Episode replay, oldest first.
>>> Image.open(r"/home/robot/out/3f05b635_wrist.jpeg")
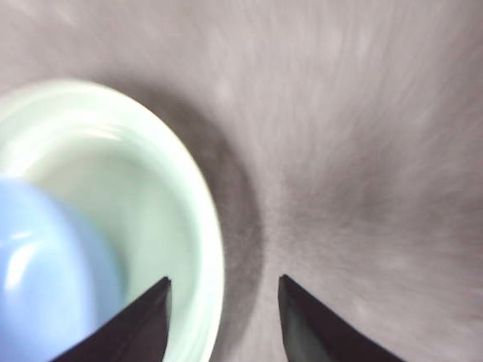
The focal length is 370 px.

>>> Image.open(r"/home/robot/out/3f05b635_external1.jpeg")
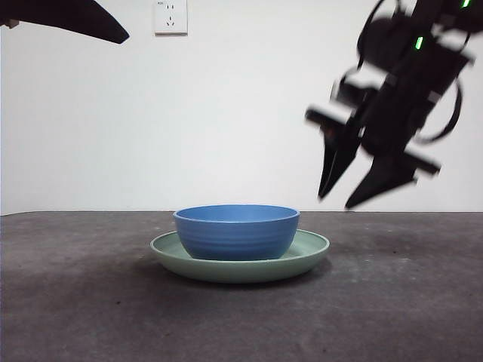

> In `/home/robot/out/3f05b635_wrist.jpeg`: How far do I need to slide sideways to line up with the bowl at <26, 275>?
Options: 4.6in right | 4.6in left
4.6in left
